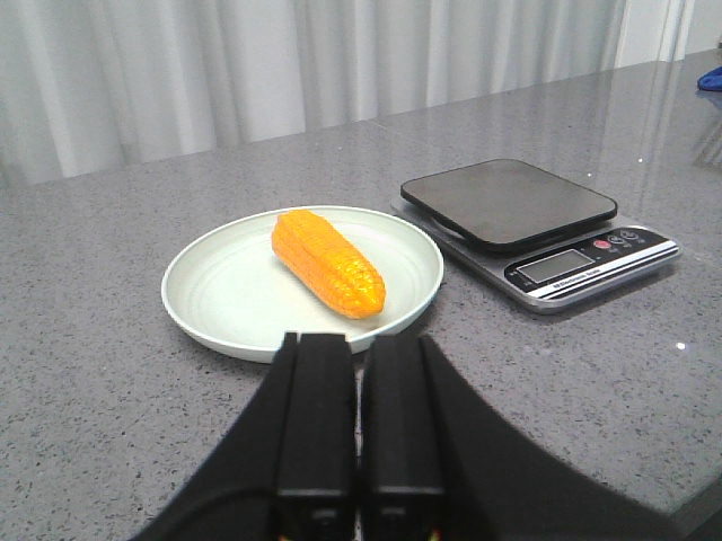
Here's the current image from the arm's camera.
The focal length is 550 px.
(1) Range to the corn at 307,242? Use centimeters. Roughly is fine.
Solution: 39 centimeters
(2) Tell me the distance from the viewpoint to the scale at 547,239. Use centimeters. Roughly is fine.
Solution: 41 centimeters
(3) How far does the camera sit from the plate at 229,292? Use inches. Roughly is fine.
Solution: 16 inches
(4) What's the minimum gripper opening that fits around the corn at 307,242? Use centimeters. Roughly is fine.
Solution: 4 centimeters
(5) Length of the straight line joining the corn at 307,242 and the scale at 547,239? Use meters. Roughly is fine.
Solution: 0.18 meters
